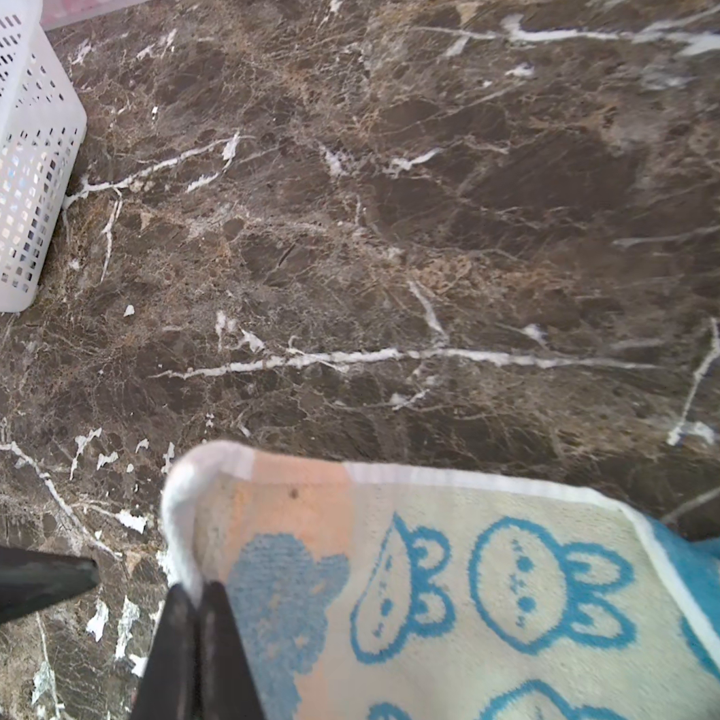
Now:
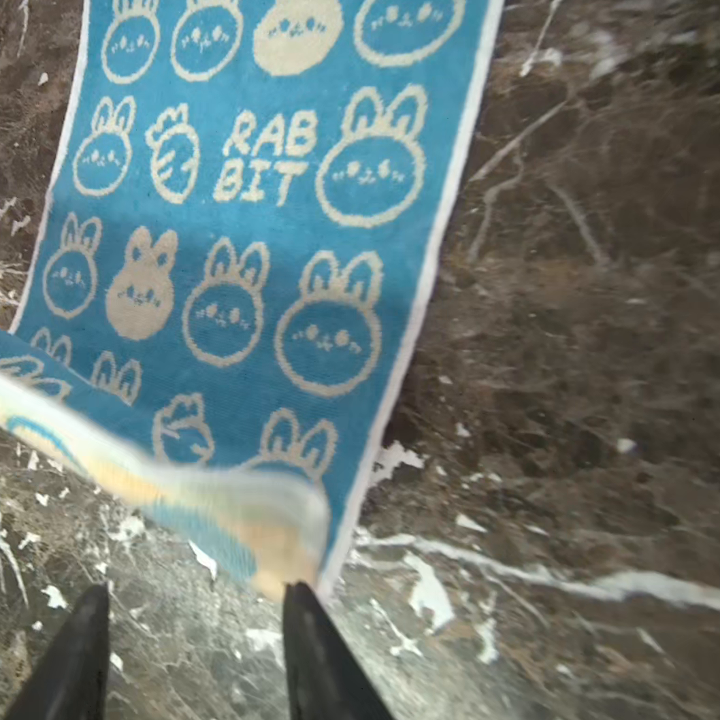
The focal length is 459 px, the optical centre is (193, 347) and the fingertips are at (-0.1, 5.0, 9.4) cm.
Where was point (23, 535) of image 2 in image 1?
out of view
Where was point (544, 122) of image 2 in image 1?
[701, 504]
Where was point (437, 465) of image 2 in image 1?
out of view
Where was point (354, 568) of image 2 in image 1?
out of view
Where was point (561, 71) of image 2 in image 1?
[716, 450]
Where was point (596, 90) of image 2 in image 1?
out of view
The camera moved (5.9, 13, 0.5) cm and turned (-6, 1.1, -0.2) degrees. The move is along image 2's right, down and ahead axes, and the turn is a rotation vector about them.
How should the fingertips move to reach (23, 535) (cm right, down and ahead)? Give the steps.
Same point in image 1: out of view, so can't triangulate
Estimated depth: about 30.4 cm
Right of the camera: about -11.3 cm
Down from the camera: about 11.7 cm
From the fingertips = (right, down, depth) - fingertips = (-11.3, 11.7, 30.4) - (-0.1, 5.0, 9.4) = (-11.2, 6.7, 21.0) cm
If I closed now, would that point be between the fingertips? no
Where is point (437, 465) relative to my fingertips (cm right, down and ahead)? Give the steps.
Same point in image 1: out of view, so can't triangulate
Estimated depth: about 19.6 cm
Right of the camera: about 10.5 cm
Down from the camera: about 4.7 cm
From the fingertips = (right, down, depth) - fingertips = (10.5, 4.7, 19.6) - (-0.1, 5.0, 9.4) = (10.6, -0.3, 10.2) cm
If I closed now, would that point be between the fingertips? no
